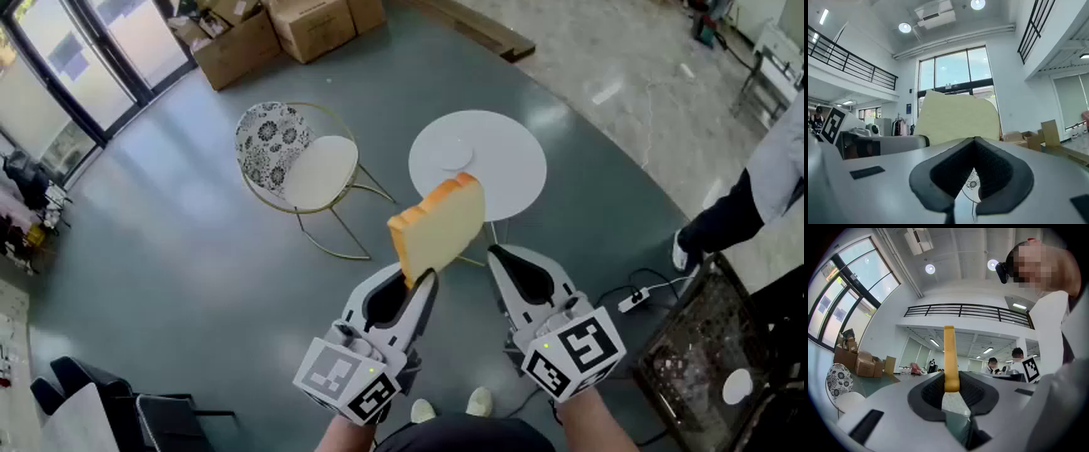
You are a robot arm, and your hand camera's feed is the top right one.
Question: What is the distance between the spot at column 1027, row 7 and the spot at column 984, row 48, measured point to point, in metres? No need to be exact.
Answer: 2.5 m

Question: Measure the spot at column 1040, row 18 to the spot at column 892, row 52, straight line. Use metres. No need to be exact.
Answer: 6.4 m

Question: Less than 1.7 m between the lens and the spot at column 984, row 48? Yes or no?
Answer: no

